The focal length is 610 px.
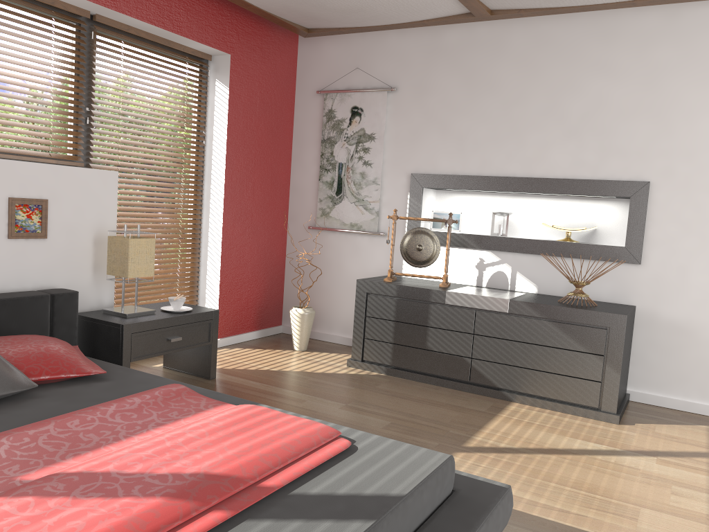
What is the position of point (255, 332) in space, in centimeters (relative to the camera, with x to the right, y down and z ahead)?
(-79, 53, 487)

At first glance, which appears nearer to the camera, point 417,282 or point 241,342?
point 417,282

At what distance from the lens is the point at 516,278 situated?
13.8ft

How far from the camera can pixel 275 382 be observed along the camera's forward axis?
12.2ft

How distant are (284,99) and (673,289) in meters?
3.13

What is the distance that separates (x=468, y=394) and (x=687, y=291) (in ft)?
4.77

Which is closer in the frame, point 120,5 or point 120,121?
point 120,5

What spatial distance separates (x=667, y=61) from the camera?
12.1ft

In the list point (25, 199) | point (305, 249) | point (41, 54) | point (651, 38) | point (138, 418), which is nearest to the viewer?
point (138, 418)

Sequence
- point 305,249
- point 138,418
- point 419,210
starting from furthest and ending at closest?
point 305,249 > point 419,210 > point 138,418

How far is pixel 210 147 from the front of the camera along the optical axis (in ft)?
14.6

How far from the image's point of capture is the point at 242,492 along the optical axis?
62.6 inches

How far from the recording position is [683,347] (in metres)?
3.72

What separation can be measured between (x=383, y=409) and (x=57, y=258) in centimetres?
191

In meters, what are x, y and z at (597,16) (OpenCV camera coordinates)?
(1.53, -1.57, 3.87)

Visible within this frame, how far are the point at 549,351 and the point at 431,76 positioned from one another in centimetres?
214

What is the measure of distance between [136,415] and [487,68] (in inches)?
130

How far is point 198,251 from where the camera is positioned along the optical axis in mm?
4489

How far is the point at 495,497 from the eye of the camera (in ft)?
6.50

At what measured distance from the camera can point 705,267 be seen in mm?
3643

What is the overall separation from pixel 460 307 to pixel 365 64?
2069 mm

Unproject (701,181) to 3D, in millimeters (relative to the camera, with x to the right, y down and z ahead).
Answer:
(2049, -497, 3631)
